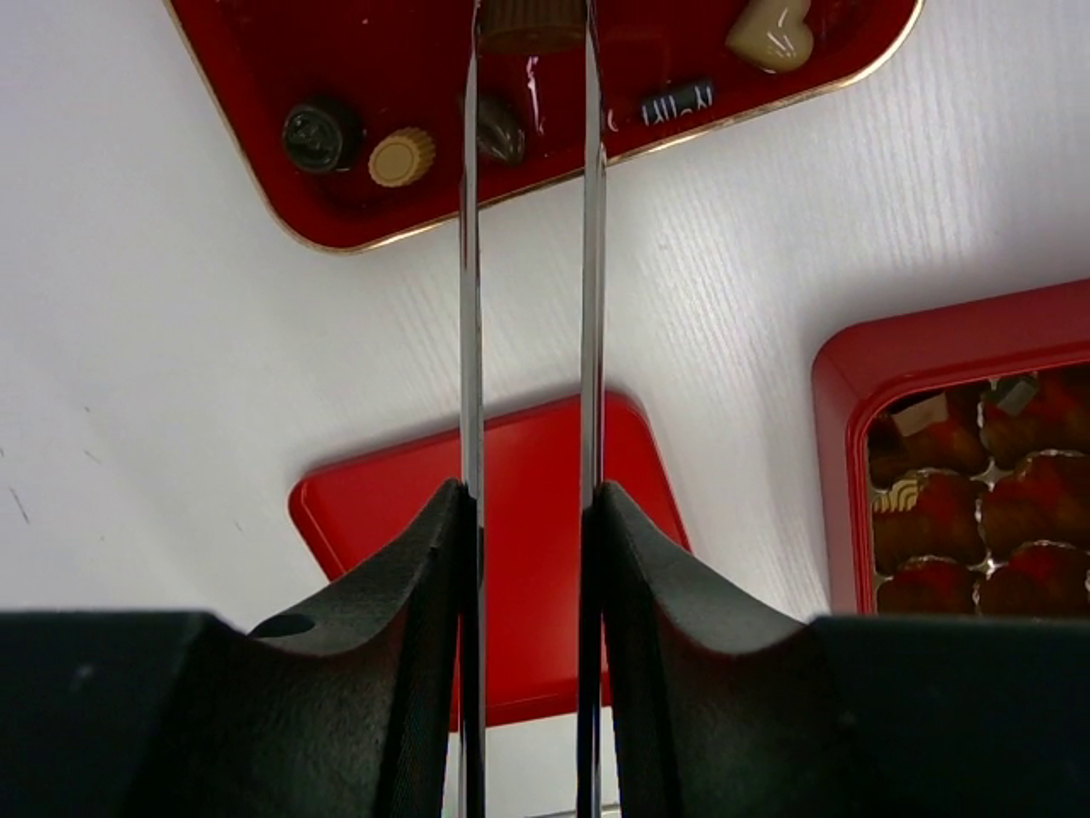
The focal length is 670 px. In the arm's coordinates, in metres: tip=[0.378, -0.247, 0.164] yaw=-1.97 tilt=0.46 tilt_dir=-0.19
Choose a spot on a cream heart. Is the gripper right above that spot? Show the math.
Cream heart: at (770, 34)
Going straight down, the gripper lands at: (570, 310)
Offset right in the image ≈ 0.066 m
Offset up in the image ≈ 0.101 m
Image right, in the arm's axes = (cos(yaw), sin(yaw)) = (cos(-1.97), sin(-1.97)) = (-0.389, -0.921)
Image up, in the arm's axes = (-sin(yaw), cos(yaw)) = (0.921, -0.389)
Move = offset right × image right + offset up × image up = 0.066 × (-0.389, -0.921) + 0.101 × (0.921, -0.389) = (0.067, -0.100) m
New position = tip + move = (0.378, -0.247) + (0.067, -0.100) = (0.445, -0.347) m
Length of the move = √(0.067² + (-0.100)²) = 0.120 m
Lined up (within 0.02 m)? 0.120 ≥ 0.02, so no
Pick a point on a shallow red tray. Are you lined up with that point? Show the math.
Shallow red tray: at (349, 506)
Going straight down, the gripper lands at: (570, 310)
Offset right in the image ≈ -0.111 m
Offset up in the image ≈ -0.108 m
Image right, in the arm's axes = (cos(yaw), sin(yaw)) = (cos(-1.97), sin(-1.97)) = (-0.389, -0.921)
Image up, in the arm's axes = (-sin(yaw), cos(yaw)) = (0.921, -0.389)
Move = offset right × image right + offset up × image up = -0.111 × (-0.389, -0.921) + (-0.108) × (0.921, -0.389) = (-0.056, 0.144) m
New position = tip + move = (0.378, -0.247) + (-0.056, 0.144) = (0.322, -0.103) m
Length of the move = √((-0.056)² + 0.144²) = 0.155 m
Lined up (within 0.02 m)? 0.155 ≥ 0.02, so no
